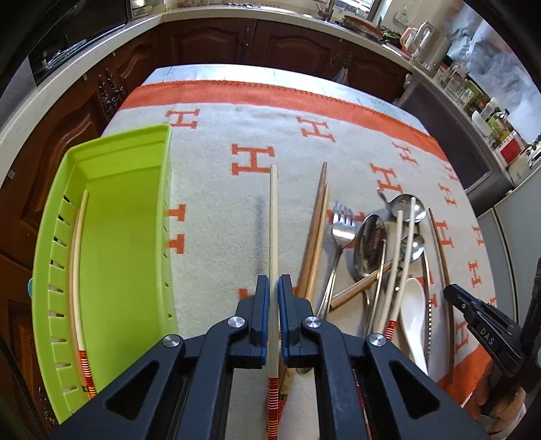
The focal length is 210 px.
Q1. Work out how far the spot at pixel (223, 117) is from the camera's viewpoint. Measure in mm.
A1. Depth: 226 millimeters.

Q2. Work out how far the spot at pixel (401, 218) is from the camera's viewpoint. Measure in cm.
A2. It's roughly 18.1 centimeters from the lens.

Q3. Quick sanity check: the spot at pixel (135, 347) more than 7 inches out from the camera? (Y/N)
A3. N.

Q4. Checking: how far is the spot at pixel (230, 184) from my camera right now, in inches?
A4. It's roughly 7.3 inches from the lens.

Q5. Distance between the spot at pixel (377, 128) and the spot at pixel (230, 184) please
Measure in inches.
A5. They're about 11.1 inches apart.

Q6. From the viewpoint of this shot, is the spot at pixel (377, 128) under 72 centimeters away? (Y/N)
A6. Y.

